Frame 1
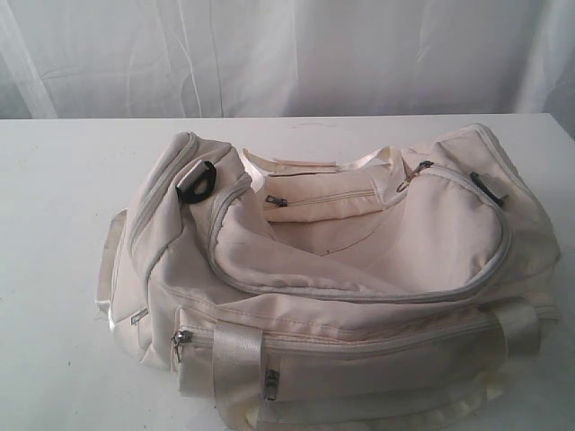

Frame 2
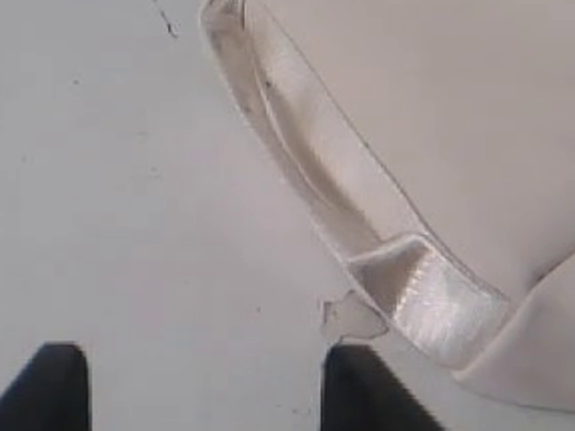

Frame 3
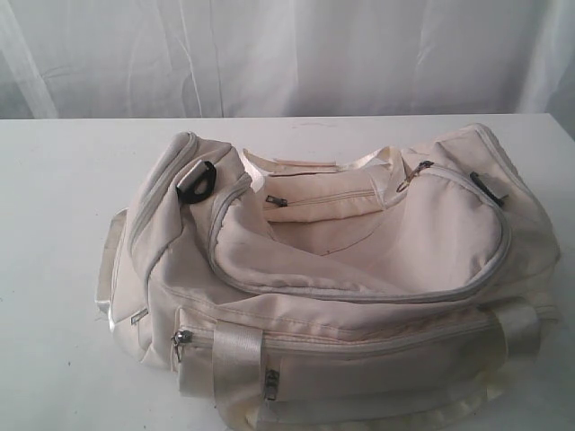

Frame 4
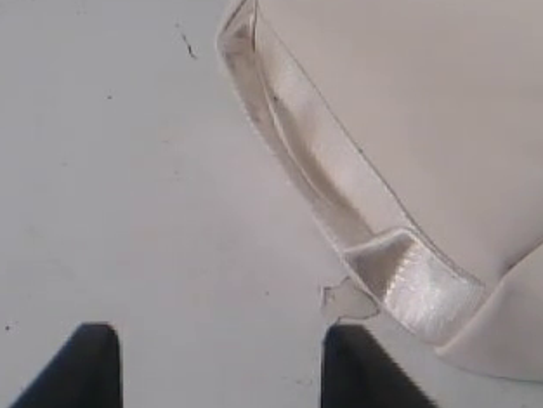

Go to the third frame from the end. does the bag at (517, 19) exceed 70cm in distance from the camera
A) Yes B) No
B) No
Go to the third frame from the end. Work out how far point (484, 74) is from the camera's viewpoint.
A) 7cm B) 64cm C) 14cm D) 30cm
D) 30cm
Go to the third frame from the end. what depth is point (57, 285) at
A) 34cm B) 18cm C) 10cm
A) 34cm
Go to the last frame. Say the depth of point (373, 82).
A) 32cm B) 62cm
A) 32cm
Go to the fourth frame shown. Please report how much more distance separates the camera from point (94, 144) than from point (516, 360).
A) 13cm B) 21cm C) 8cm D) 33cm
A) 13cm
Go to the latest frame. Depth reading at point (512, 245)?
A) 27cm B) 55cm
A) 27cm
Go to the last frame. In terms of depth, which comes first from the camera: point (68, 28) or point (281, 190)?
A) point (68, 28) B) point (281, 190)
B) point (281, 190)
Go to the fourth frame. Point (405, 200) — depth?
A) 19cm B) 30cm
B) 30cm
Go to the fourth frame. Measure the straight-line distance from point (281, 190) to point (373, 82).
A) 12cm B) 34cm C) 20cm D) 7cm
D) 7cm
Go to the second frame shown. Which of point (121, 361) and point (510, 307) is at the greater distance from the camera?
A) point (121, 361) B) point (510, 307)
A) point (121, 361)
